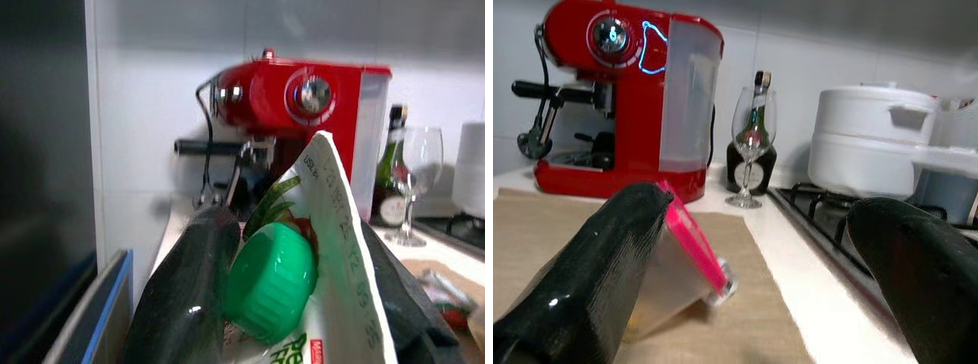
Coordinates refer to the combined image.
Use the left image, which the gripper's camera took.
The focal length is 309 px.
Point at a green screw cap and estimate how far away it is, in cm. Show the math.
Location: (270, 283)
Endpoints: (244, 332), (299, 234)
Apparent span = sqrt((299 - 244)**2 + (332 - 234)**2) = 112 px
Physical span ~ 2.8 cm
Distance = focal length * physical span / apparent span = 309 * 2.8 / 112 = 7.7 cm
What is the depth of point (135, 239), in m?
0.631
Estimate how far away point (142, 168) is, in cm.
61.1
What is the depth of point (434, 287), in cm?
29.4
